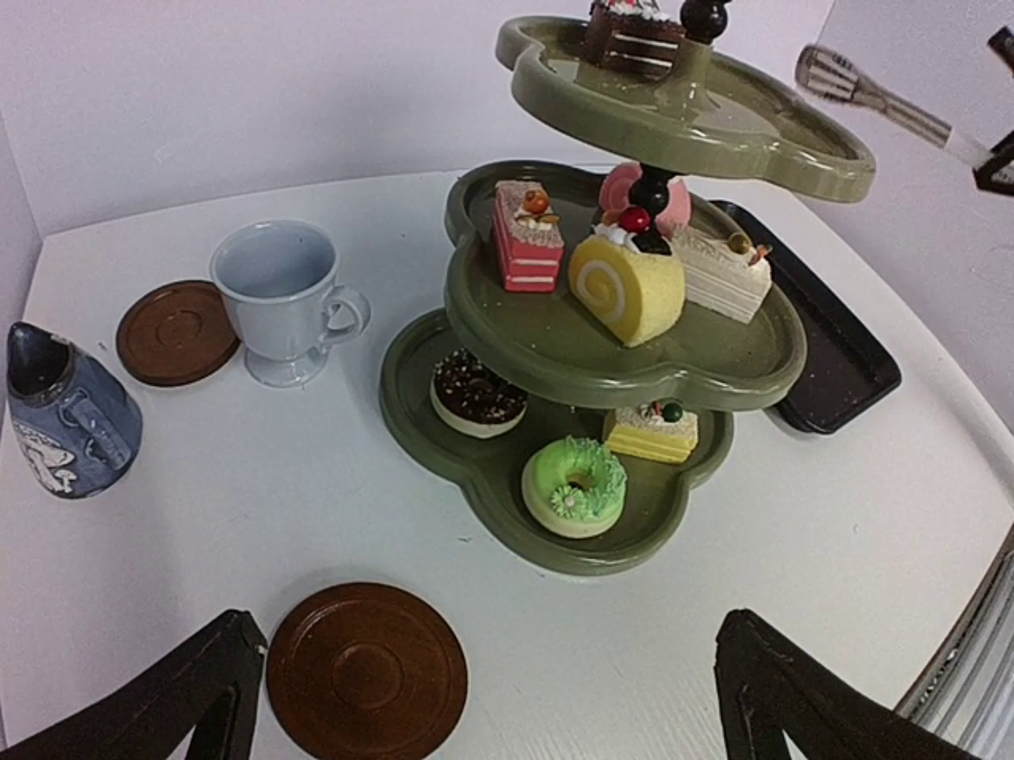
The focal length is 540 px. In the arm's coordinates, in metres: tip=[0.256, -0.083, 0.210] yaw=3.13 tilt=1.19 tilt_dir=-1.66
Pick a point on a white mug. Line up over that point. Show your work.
White mug: at (273, 268)
Spot straight below the gripper: (417, 726)
Offset right in the image ≈ -0.130 m
Offset up in the image ≈ 0.271 m
Image right, in the arm's axes = (cos(yaw), sin(yaw)) = (cos(3.13), sin(3.13)) = (-1.000, 0.012)
Image up, in the arm's axes = (-sin(yaw), cos(yaw)) = (-0.012, -1.000)
Move = offset right × image right + offset up × image up = -0.130 × (-1.000, 0.012) + 0.271 × (-0.012, -1.000) = (0.127, -0.273) m
New position = tip + move = (0.256, -0.083) + (0.127, -0.273) = (0.383, -0.356) m
Distance to move = √(0.127² + (-0.273)²) = 0.301 m
Lined up already (within 0.02 m)? 0.301 ≥ 0.02, so no
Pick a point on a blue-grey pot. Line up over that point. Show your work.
Blue-grey pot: at (75, 420)
Spot straight below the gripper: (417, 726)
Offset right in the image ≈ -0.220 m
Offset up in the image ≈ 0.123 m
Image right, in the arm's axes = (cos(yaw), sin(yaw)) = (cos(3.13), sin(3.13)) = (-1.000, 0.012)
Image up, in the arm's axes = (-sin(yaw), cos(yaw)) = (-0.012, -1.000)
Move = offset right × image right + offset up × image up = -0.220 × (-1.000, 0.012) + 0.123 × (-0.012, -1.000) = (0.219, -0.126) m
New position = tip + move = (0.256, -0.083) + (0.219, -0.126) = (0.475, -0.209) m
Distance to move = √(0.219² + (-0.126)²) = 0.253 m
Lined up already (within 0.02 m)? 0.253 ≥ 0.02, so no
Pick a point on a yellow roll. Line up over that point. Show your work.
Yellow roll: at (636, 292)
Spot straight below the gripper: (417, 726)
Offset right in the image ≈ 0.079 m
Offset up in the image ≈ 0.172 m
Image right, in the arm's axes = (cos(yaw), sin(yaw)) = (cos(3.13), sin(3.13)) = (-1.000, 0.012)
Image up, in the arm's axes = (-sin(yaw), cos(yaw)) = (-0.012, -1.000)
Move = offset right × image right + offset up × image up = 0.079 × (-1.000, 0.012) + 0.172 × (-0.012, -1.000) = (-0.081, -0.171) m
New position = tip + move = (0.256, -0.083) + (-0.081, -0.171) = (0.175, -0.254) m
Distance to move = √((-0.081)² + (-0.171)²) = 0.189 m
Lined up already (within 0.02 m)? 0.189 ≥ 0.02, so no
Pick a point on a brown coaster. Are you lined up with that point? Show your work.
Brown coaster: at (178, 339)
Spot straight below the gripper: (417, 726)
Offset right in the image ≈ -0.213 m
Offset up in the image ≈ 0.249 m
Image right, in the arm's axes = (cos(yaw), sin(yaw)) = (cos(3.13), sin(3.13)) = (-1.000, 0.012)
Image up, in the arm's axes = (-sin(yaw), cos(yaw)) = (-0.012, -1.000)
Move = offset right × image right + offset up × image up = -0.213 × (-1.000, 0.012) + 0.249 × (-0.012, -1.000) = (0.210, -0.252) m
New position = tip + move = (0.256, -0.083) + (0.210, -0.252) = (0.466, -0.335) m
Distance to move = √(0.210² + (-0.252)²) = 0.328 m
Lined up (within 0.02 m)? 0.328 ≥ 0.02, so no
